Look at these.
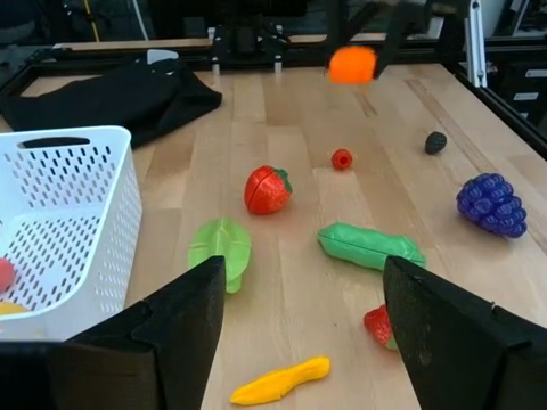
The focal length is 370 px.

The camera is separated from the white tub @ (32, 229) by 34.8 centimeters.
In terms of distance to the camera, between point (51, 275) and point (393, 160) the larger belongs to point (393, 160).
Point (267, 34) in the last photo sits 65.3 centimeters from the camera.
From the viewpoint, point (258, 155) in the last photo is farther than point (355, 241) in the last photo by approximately 14.3 centimeters.
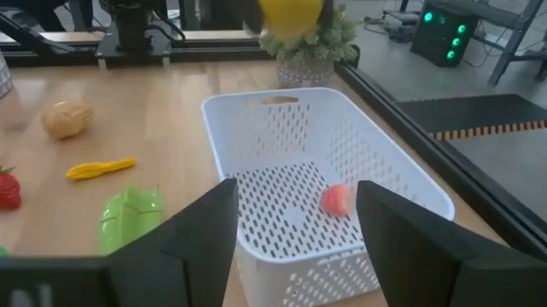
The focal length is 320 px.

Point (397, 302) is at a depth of 8.4 centimeters.
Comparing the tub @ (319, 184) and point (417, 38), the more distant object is point (417, 38).
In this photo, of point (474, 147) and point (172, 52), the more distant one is point (474, 147).
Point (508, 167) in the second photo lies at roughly 192.3 centimeters from the camera.
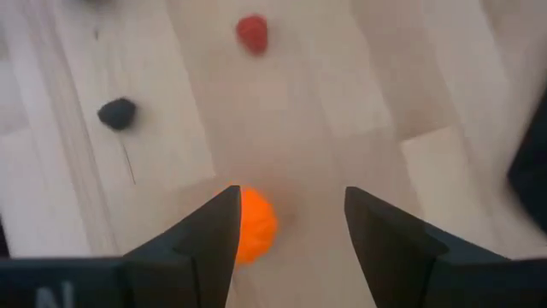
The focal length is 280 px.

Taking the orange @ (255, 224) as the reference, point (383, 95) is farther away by 3.1 centimeters.
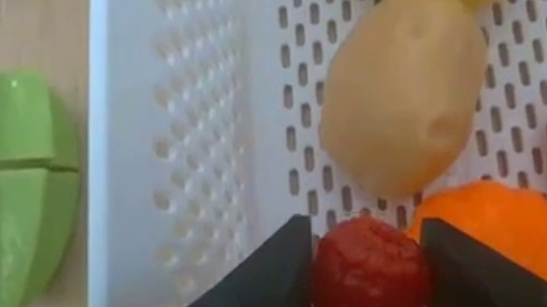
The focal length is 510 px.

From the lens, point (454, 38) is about 13.0 centimeters away.
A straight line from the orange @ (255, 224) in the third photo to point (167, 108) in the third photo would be 11.8 centimeters long.
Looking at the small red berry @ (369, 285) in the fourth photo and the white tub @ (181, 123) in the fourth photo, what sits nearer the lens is the small red berry.
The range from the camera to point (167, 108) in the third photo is 22.3 centimeters.
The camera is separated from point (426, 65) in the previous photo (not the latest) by 21.0 centimeters.
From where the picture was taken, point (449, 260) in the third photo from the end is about 6.4 centimeters away.
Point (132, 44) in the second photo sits 55.1 centimeters from the camera.
